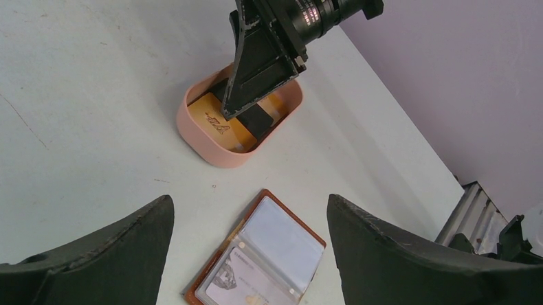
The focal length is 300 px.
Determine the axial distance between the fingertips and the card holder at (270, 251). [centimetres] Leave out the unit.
4.9
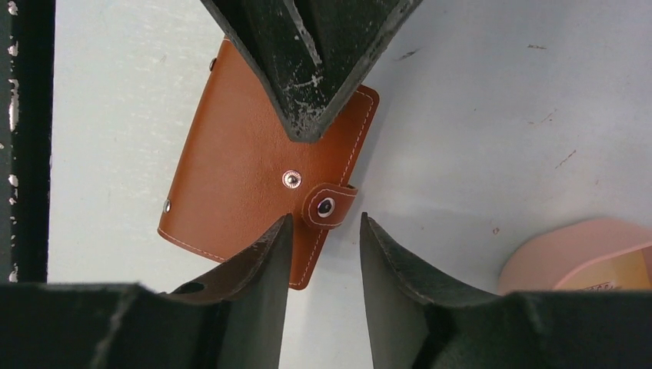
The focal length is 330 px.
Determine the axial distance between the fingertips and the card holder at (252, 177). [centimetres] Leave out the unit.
2.0
